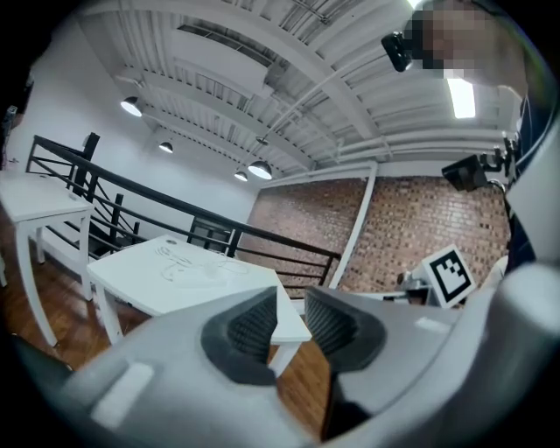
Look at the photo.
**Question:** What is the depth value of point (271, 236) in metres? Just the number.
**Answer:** 1.33

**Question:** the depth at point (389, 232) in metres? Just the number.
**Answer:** 1.46

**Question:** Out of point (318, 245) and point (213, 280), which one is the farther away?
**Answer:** point (318, 245)

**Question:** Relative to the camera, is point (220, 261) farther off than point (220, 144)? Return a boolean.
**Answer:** false

